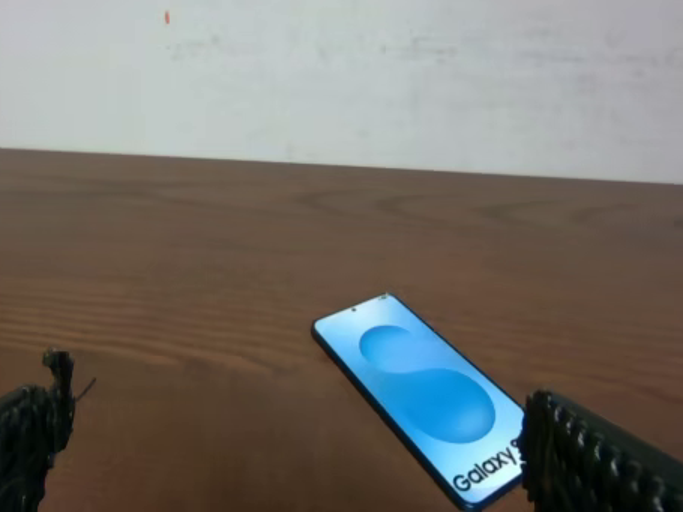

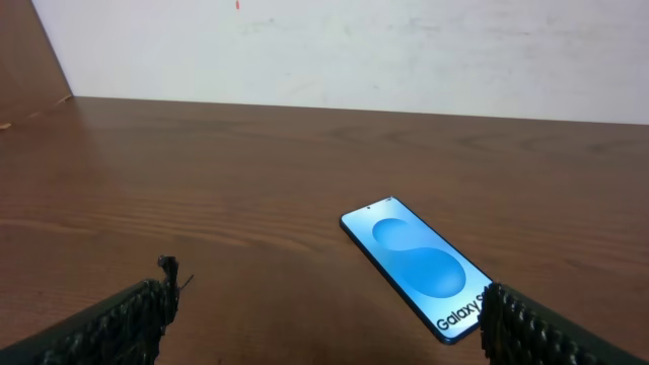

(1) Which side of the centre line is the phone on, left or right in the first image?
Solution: Right.
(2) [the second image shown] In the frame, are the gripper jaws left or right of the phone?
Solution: Left.
